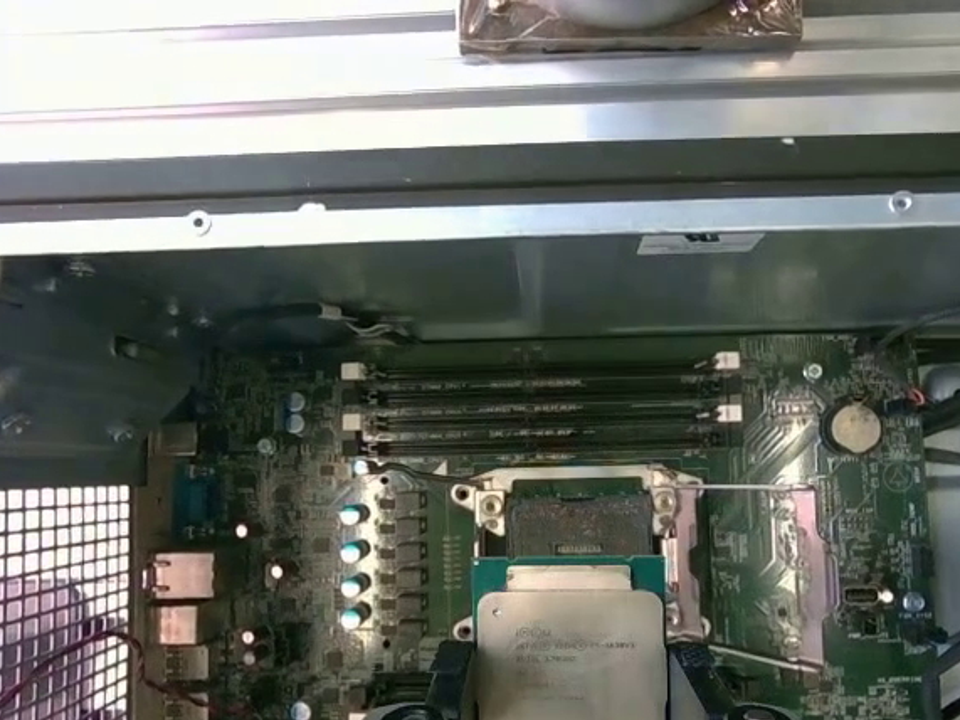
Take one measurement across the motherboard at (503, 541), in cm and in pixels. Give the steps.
True size ≈ 30.1 cm
Endpoints: (175, 546), (928, 536)
Apparent size = √((928 - 175)² + (546 - 536)²) = 753 px
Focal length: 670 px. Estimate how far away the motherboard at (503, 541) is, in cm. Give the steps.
Distance = focal length · true size / apparent size = 670 · 30.1 / 753 = 26.8 cm
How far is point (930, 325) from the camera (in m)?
0.27
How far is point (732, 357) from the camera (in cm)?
26.0
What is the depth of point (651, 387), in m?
0.27
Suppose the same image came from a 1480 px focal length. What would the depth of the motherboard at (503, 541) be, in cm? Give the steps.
Distance = focal length · true size / apparent size = 1480 · 30.1 / 753 = 59.2 cm
